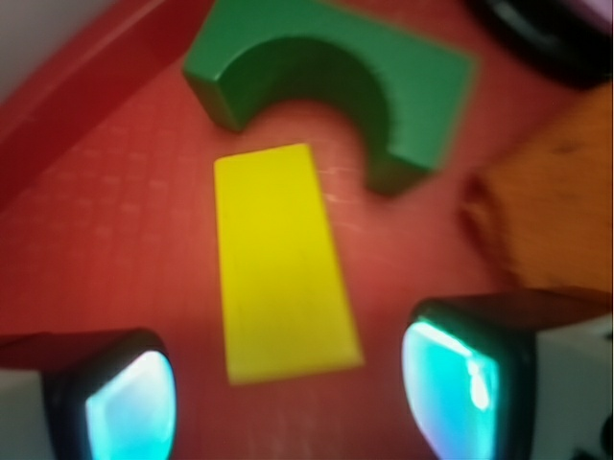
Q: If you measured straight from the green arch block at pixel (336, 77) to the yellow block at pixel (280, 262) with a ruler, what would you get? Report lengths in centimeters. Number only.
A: 4.9
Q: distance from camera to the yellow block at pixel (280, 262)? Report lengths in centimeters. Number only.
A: 7.6
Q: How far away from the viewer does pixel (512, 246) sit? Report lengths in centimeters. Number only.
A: 7.9
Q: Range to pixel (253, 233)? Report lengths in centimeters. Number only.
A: 7.8
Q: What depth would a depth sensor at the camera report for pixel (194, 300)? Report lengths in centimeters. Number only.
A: 9.2
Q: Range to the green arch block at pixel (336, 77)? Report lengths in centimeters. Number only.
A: 7.9
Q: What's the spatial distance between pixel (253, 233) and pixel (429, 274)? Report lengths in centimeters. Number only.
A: 5.1
